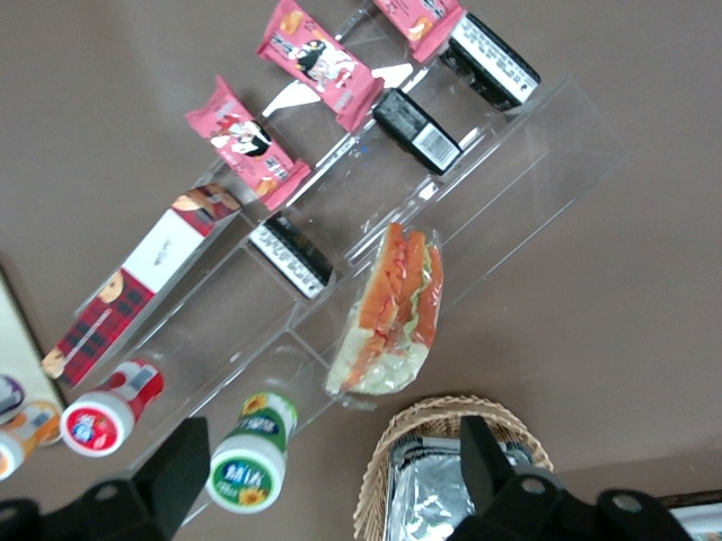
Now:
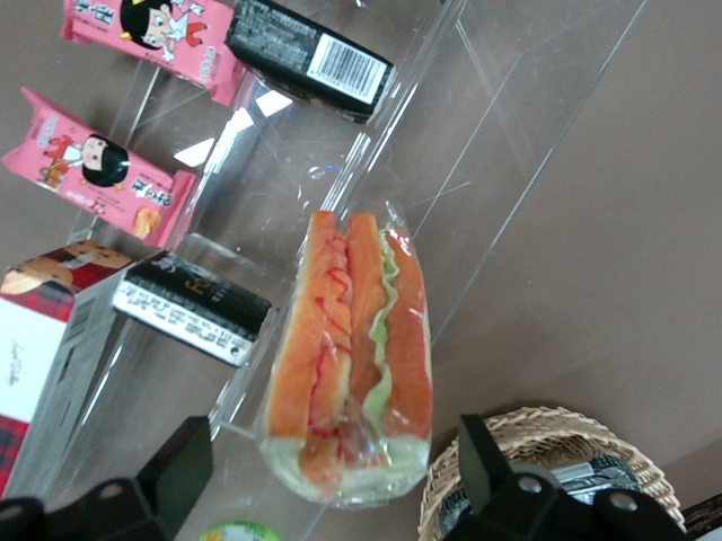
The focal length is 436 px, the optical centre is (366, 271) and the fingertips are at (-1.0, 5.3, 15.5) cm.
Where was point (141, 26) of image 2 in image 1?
[310, 64]
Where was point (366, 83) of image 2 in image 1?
[444, 158]
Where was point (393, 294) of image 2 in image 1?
[426, 282]
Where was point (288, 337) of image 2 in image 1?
[370, 286]
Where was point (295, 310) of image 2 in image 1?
[374, 274]
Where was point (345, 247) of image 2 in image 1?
[404, 249]
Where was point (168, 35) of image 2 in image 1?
[325, 74]
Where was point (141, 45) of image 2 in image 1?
[305, 75]
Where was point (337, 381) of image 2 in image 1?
[392, 314]
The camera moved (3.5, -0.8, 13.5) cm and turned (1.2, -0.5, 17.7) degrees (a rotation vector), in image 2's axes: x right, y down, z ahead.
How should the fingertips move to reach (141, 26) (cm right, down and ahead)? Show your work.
Same point in image 1: (310, 64)
Lens distortion: small
Without the rotation = (310, 64) rotated by (-1.2, 0.5, -17.7) degrees = (256, 101)
Shift in x = 256 - 141 = 115 px
Pixels from centre = 256 - 366 = -110 px
Depth = (focal length × move right - pixels from centre × move ahead) / shift = (436 × 3.5 - (-110) × 13.5) / 115 = (1526 - (-1485)) / 115 = 3011 / 115 = 26.2 cm
Right of the camera ≈ -13.7 cm
Down from the camera ≈ -14.9 cm
Offset = (right, down, depth) - fingertips = (-13.7, -14.9, 26.2) - (-1.0, 5.3, 15.5) = (-12.7, -20.2, 10.7) cm
Between the fingers? no
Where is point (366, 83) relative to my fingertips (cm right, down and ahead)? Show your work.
Same point in image 1: (444, 158)
Lens distortion: small
Without the rotation = (444, 158) rotated by (-1.2, 0.5, -17.7) degrees = (411, 149)
Shift in y = 149 - 83 = 66 px
Pixels from centre = 149 - 271 = -122 px
Depth = (focal length × move down - pixels from centre × move ahead) / shift = (436 × (-0.8) - (-122) × 13.5) / 66 = (-348.8 - (-1647)) / 66 = 1298.2 / 66 = 19.7 cm
Right of the camera = (x - centre x) × depth / focal length = (366 - 366) × 19.7 / 436 = 0.0 cm
Down from the camera = (y - centre y) × depth / focal length = (83 - 271) × 19.7 / 436 = -8.5 cm
Offset = (right, down, depth) - fingertips = (0.0, -8.5, 19.7) - (-1.0, 5.3, 15.5) = (1.0, -13.8, 4.2) cm
Between the fingers? no
